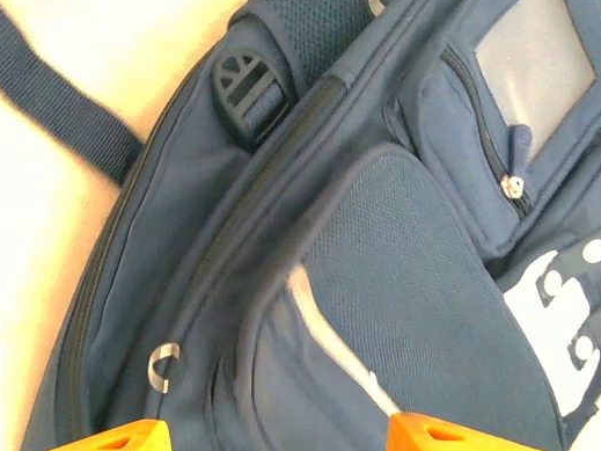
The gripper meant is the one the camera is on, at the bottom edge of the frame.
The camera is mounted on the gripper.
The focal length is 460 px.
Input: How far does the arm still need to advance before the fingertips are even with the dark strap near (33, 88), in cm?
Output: 12.0 centimetres.
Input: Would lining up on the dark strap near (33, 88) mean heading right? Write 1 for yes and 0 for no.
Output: 0
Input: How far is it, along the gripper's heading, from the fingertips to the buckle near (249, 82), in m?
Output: Close to 0.139 metres.
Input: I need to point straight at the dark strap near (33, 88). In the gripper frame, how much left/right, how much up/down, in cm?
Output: Shift 9.7 centimetres left and 5.9 centimetres up.
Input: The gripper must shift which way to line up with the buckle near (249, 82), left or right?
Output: The answer is left.
